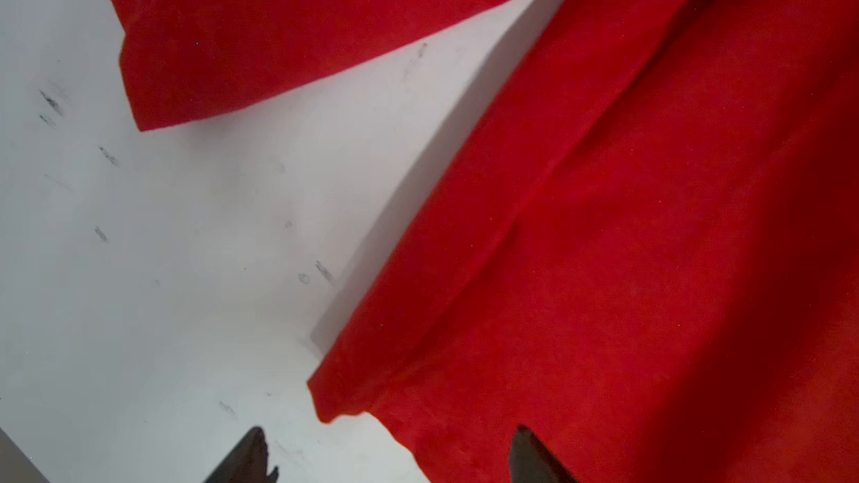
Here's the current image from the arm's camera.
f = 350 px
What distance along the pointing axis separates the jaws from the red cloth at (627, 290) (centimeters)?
Close to 3.1 cm.
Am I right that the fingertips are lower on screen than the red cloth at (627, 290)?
Yes.
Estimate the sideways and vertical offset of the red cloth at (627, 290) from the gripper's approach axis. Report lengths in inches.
In the end effector's frame, pointing the fingers straight at the red cloth at (627, 290) calls for a shift of 3.1 in to the right and 1.0 in up.
